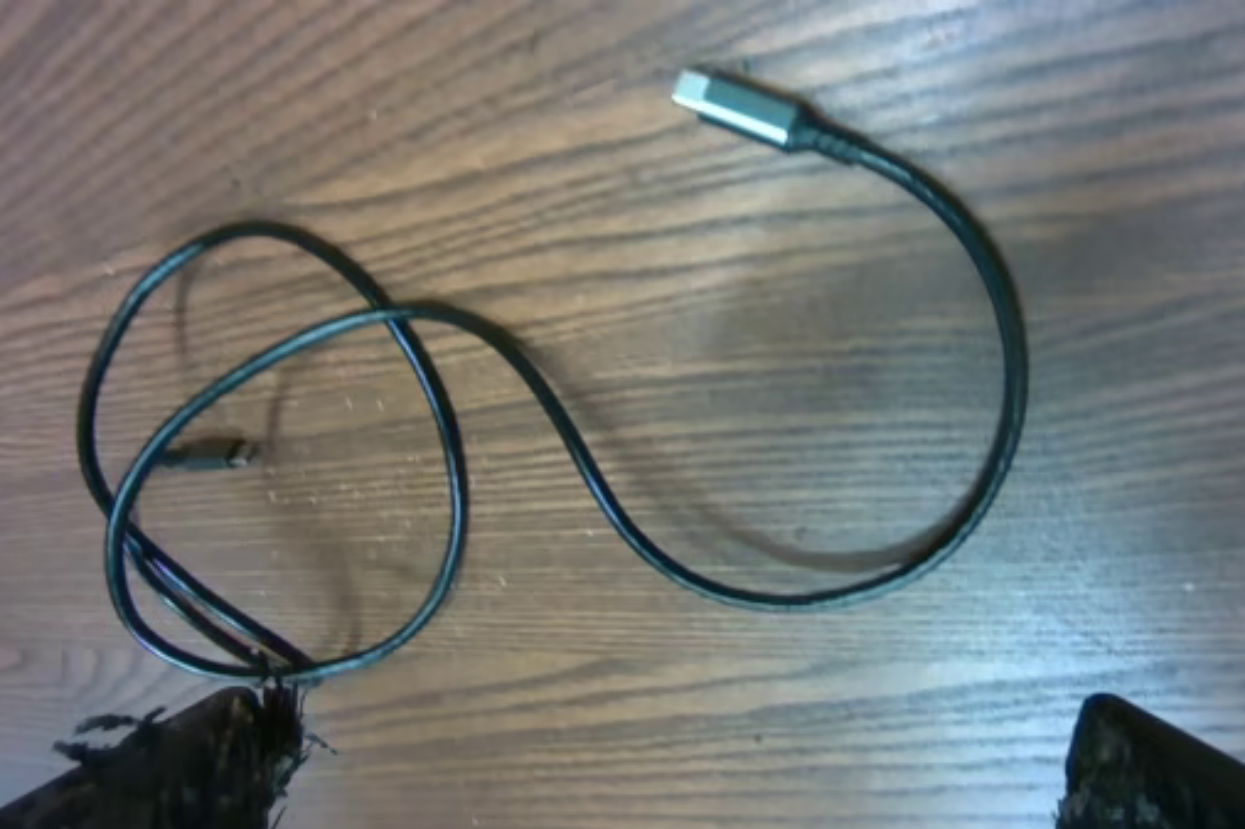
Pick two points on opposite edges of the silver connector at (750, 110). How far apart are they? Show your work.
Actual size ≈ 2.8 cm
Edges: (678, 84), (794, 126)
Apparent size = sqrt((794 - 678)^2 + (126 - 84)^2) = 123 px
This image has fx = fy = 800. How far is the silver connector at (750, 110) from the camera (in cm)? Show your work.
Depth = focal length * actual size / apparent size = 800 * 2.8 / 123 = 18.2 cm
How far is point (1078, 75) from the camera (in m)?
0.16
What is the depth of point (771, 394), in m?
0.21
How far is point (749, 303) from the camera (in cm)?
19.9
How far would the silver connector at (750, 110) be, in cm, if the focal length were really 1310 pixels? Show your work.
Depth = focal length * actual size / apparent size = 1310 * 2.8 / 123 = 29.8 cm
